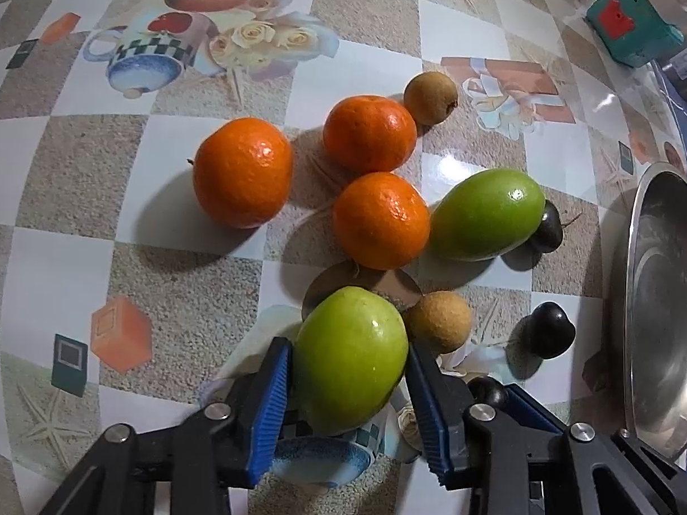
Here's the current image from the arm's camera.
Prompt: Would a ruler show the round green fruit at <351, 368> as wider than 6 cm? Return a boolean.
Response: False

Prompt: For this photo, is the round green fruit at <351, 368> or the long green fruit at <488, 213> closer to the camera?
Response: round green fruit

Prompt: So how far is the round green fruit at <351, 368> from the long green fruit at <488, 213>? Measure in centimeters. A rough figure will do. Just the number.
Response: 8

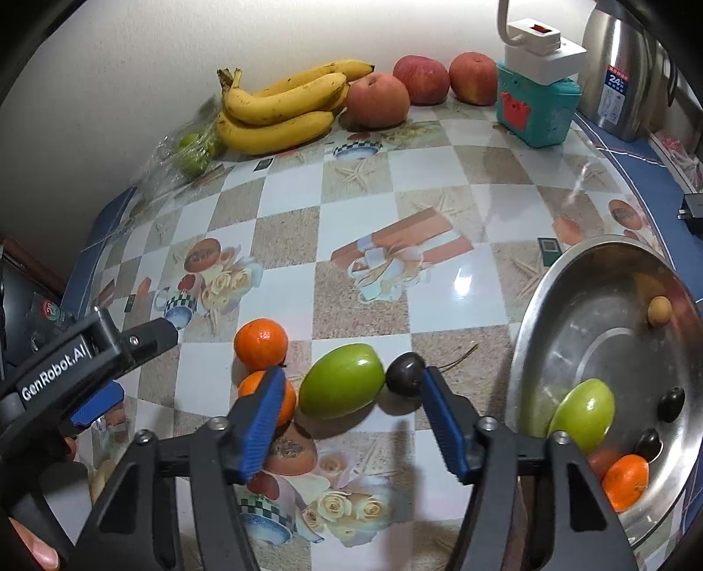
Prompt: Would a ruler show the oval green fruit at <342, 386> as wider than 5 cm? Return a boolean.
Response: False

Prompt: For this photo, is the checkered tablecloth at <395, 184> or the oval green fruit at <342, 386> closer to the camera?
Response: oval green fruit

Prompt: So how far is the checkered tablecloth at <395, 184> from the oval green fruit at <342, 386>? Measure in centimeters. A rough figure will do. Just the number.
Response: 18

